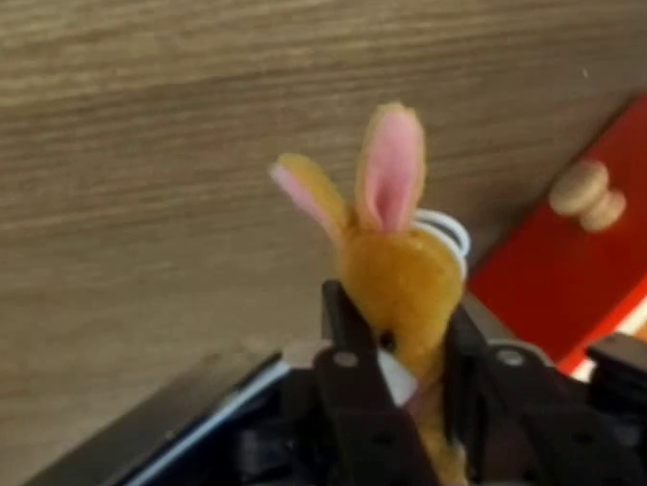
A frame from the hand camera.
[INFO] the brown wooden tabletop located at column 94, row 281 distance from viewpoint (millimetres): 311
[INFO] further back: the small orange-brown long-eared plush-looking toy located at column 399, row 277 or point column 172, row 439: small orange-brown long-eared plush-looking toy located at column 399, row 277
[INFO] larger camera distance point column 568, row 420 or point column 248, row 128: point column 248, row 128
